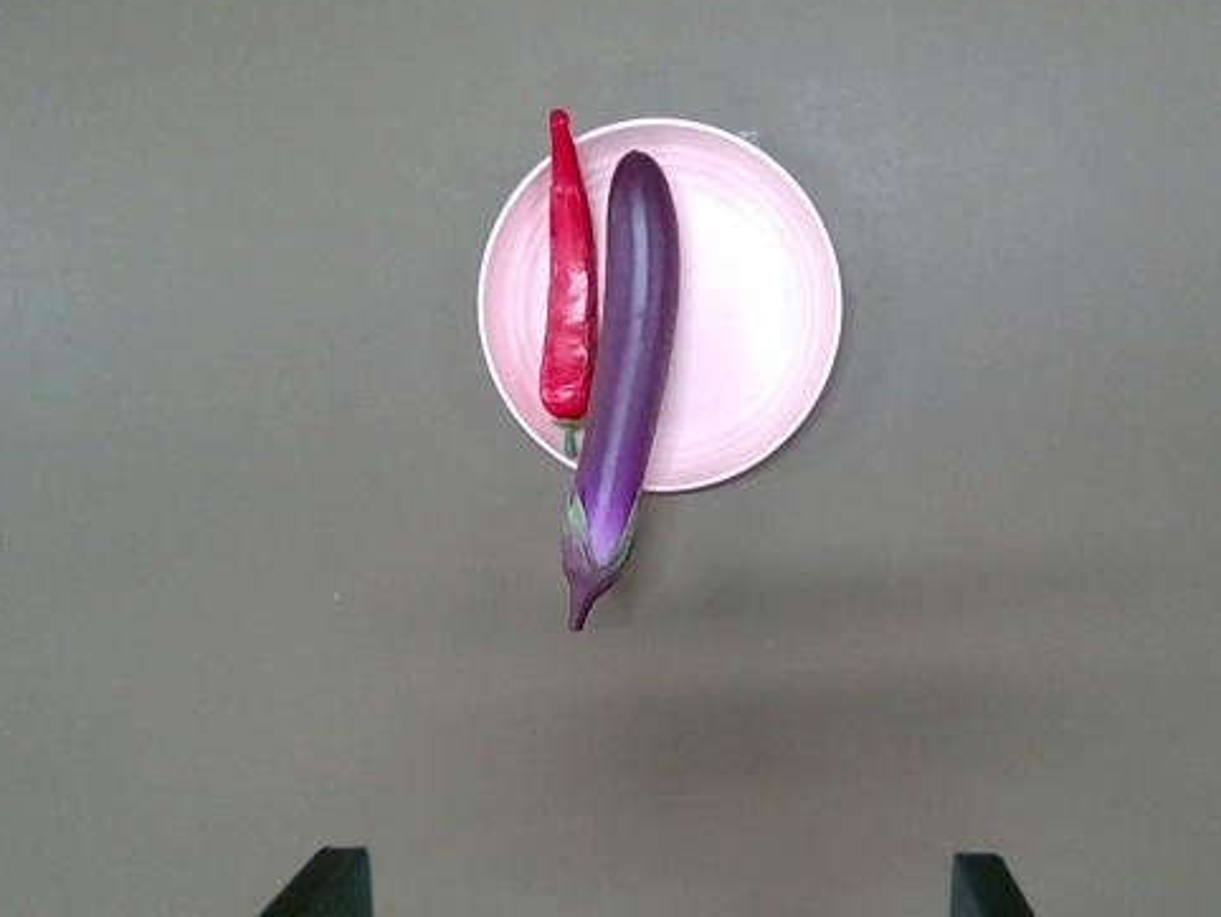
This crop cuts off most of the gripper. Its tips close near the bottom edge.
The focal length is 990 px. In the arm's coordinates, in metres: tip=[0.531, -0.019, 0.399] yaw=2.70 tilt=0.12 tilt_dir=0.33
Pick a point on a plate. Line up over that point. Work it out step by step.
Plate: pixel (748, 292)
Where the gripper would land: (771, 489)
Offset right in the picture ≈ -0.010 m
Offset up in the picture ≈ 0.110 m
Picture right, in the arm's axes = (cos(yaw), sin(yaw)) = (cos(2.70), sin(2.70)) = (-0.904, 0.427)
Picture up, in the arm's axes = (-sin(yaw), cos(yaw)) = (-0.427, -0.904)
Move = offset right × picture right + offset up × picture up = -0.010 × (-0.904, 0.427) + 0.110 × (-0.427, -0.904) = (-0.038, -0.104) m
Goal = tip + move = (0.531, -0.019) + (-0.038, -0.104) = (0.493, -0.123) m
Length of the move = √((-0.038)² + (-0.104)²) = 0.111 m
Already lined up (within 0.02 m)? 0.111 ≥ 0.02, so no
